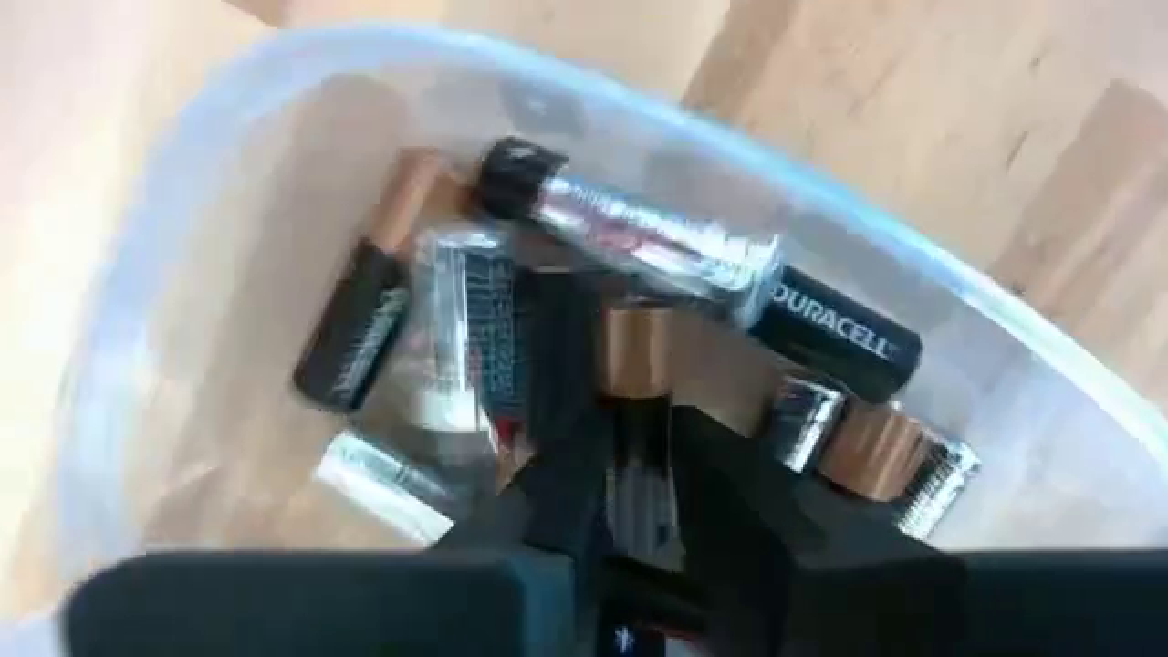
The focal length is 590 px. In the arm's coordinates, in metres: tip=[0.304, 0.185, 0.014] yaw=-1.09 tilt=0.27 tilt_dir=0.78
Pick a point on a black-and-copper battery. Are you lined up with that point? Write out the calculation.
Black-and-copper battery: pixel (796, 413)
Where the gripper would land: (642, 436)
Error right in the image ≈ 0.029 m
Error up in the image ≈ 0.004 m
Image right, in the arm's axes = (cos(yaw), sin(yaw)) = (cos(-1.09), sin(-1.09)) = (0.462, -0.887)
Image up, in the arm's axes = (-sin(yaw), cos(yaw)) = (0.887, 0.462)
Move = error right × image right + error up × image up = 0.029 × (0.462, -0.887) + 0.004 × (0.887, 0.462) = (0.017, -0.024) m
Target = tip + move = (0.304, 0.185) + (0.017, -0.024) = (0.321, 0.161) m
Distance to move = √(0.017² + (-0.024)²) = 0.029 m
Lined up (within 0.02 m)? 0.029 ≥ 0.02, so no
